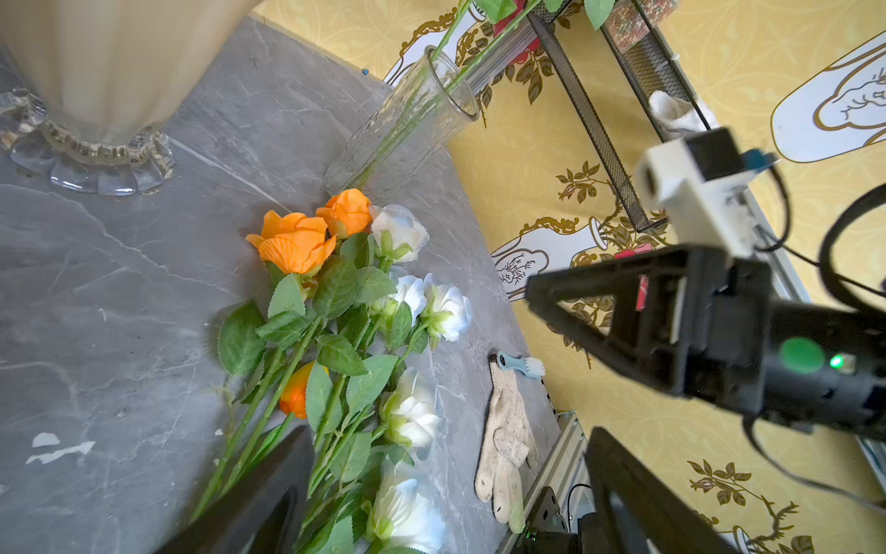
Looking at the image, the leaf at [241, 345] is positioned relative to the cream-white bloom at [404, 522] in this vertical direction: up.
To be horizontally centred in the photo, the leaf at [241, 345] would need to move right.
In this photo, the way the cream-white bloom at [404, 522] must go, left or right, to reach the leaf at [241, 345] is left.
